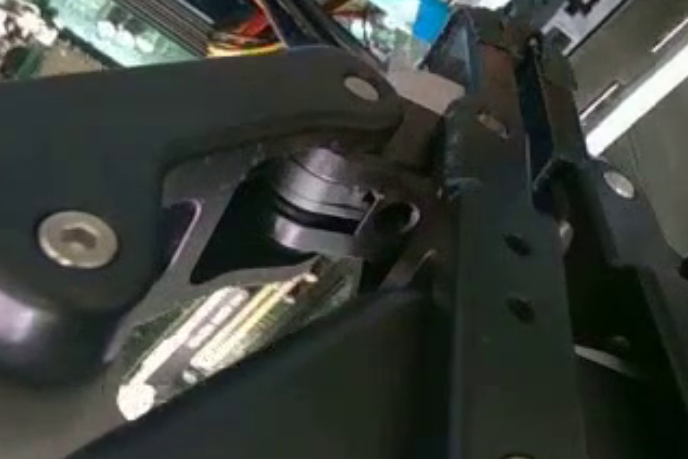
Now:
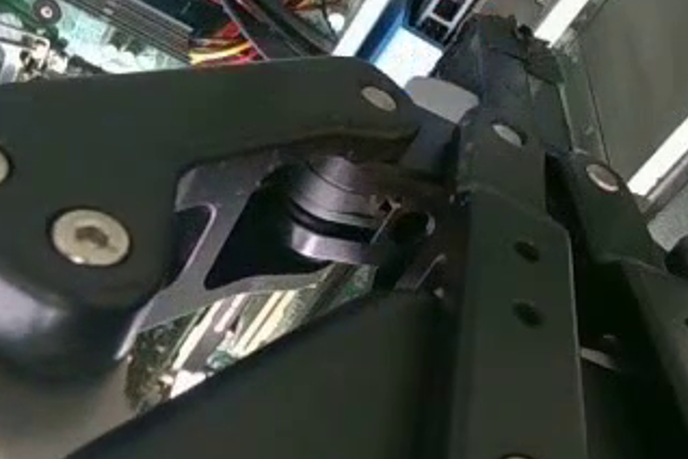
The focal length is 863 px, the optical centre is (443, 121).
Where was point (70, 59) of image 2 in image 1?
[59, 31]
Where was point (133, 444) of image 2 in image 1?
on the gripper
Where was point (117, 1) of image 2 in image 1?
out of view
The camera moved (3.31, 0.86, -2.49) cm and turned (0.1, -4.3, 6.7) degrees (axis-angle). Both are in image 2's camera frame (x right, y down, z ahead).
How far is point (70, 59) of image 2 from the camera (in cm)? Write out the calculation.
In image 1: (59, 31)
Lens distortion: small
Corrected for the turn = (59, 31) rotated by (-0.1, 4.3, -6.7) degrees = (127, 76)
Parallax in x = 127 − 70 = 57 px
Pixels from centre = 127 − 443 = -316 px
Depth = (focal length × move right − pixels from centre × move ahead) / parallax = (863 × 3.31 − (-316) × (-2.49)) / 57 = (2856.53 − 786.84) / 57 = 2069.69 / 57 = 36.3 cm
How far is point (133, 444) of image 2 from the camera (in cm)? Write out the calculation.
In image 1: it moves with the camera, so can't triangulate
Estimated depth ≈ 6.0 cm
